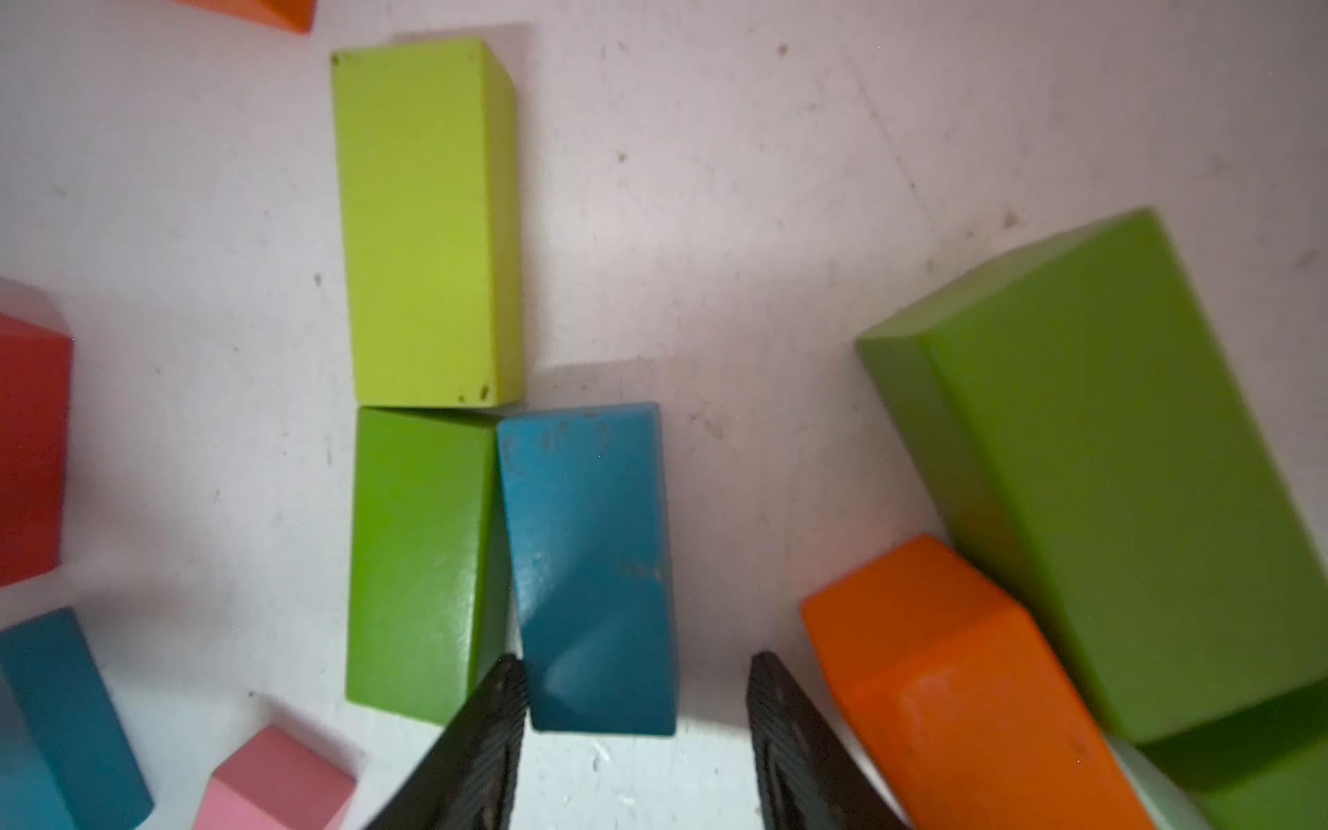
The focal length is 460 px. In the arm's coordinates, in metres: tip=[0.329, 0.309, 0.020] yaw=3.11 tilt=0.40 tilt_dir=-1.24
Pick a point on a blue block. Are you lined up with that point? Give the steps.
Blue block: pixel (589, 567)
Where the gripper would land: (644, 679)
Error right in the image ≈ -0.011 m
Error up in the image ≈ 0.024 m
Image right, in the arm's axes = (cos(yaw), sin(yaw)) = (cos(3.11), sin(3.11)) = (-1.000, 0.032)
Image up, in the arm's axes = (-sin(yaw), cos(yaw)) = (-0.032, -1.000)
Move = error right · image right + error up · image up = -0.011 · (-1.000, 0.032) + 0.024 · (-0.032, -1.000) = (0.010, -0.024) m
Goal = tip + move = (0.329, 0.309) + (0.010, -0.024) = (0.339, 0.285) m
Distance to move = √(0.010² + (-0.024)²) = 0.026 m
Lined up (within 0.02 m)? 0.026 ≥ 0.02, so no
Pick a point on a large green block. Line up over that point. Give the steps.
Large green block: pixel (1121, 467)
Where the gripper would land: (644, 679)
Error right in the image ≈ 0.065 m
Error up in the image ≈ 0.048 m
Image right, in the arm's axes = (cos(yaw), sin(yaw)) = (cos(3.11), sin(3.11)) = (-1.000, 0.032)
Image up, in the arm's axes = (-sin(yaw), cos(yaw)) = (-0.032, -1.000)
Move = error right · image right + error up · image up = 0.065 · (-1.000, 0.032) + 0.048 · (-0.032, -1.000) = (-0.067, -0.046) m
Goal = tip + move = (0.329, 0.309) + (-0.067, -0.046) = (0.262, 0.263) m
Distance to move = √((-0.067)² + (-0.046)²) = 0.081 m
Already lined up (within 0.02 m)? 0.081 ≥ 0.02, so no
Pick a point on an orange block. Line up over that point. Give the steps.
Orange block: pixel (956, 684)
Where the gripper would land: (644, 679)
Error right in the image ≈ 0.047 m
Error up in the image ≈ 0.019 m
Image right, in the arm's axes = (cos(yaw), sin(yaw)) = (cos(3.11), sin(3.11)) = (-1.000, 0.032)
Image up, in the arm's axes = (-sin(yaw), cos(yaw)) = (-0.032, -1.000)
Move = error right · image right + error up · image up = 0.047 · (-1.000, 0.032) + 0.019 · (-0.032, -1.000) = (-0.048, -0.017) m
Goal = tip + move = (0.329, 0.309) + (-0.048, -0.017) = (0.281, 0.292) m
Distance to move = √((-0.048)² + (-0.017)²) = 0.051 m
Already lined up (within 0.02 m)? 0.051 ≥ 0.02, so no
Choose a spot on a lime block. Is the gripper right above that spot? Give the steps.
Lime block: pixel (431, 223)
Where the gripper would land: (644, 679)
Error right in the image ≈ -0.039 m
Error up in the image ≈ 0.083 m
Image right, in the arm's axes = (cos(yaw), sin(yaw)) = (cos(3.11), sin(3.11)) = (-1.000, 0.032)
Image up, in the arm's axes = (-sin(yaw), cos(yaw)) = (-0.032, -1.000)
Move = error right · image right + error up · image up = -0.039 · (-1.000, 0.032) + 0.083 · (-0.032, -1.000) = (0.036, -0.084) m
Goal = tip + move = (0.329, 0.309) + (0.036, -0.084) = (0.365, 0.225) m
Distance to move = √(0.036² + (-0.084)²) = 0.091 m
Lined up (within 0.02 m)? 0.091 ≥ 0.02, so no
